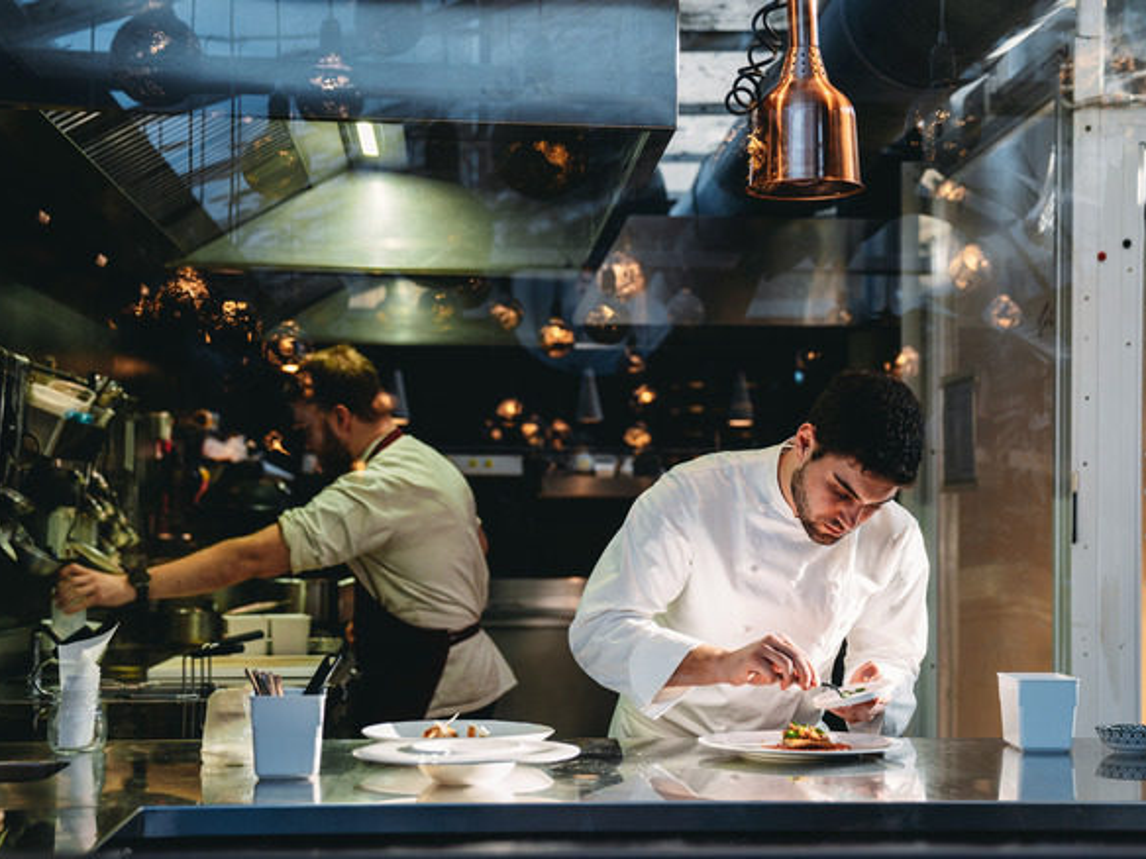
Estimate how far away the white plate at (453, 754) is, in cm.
210.7
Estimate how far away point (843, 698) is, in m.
2.467
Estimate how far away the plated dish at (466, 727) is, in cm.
228.7
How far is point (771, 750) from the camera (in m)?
2.318
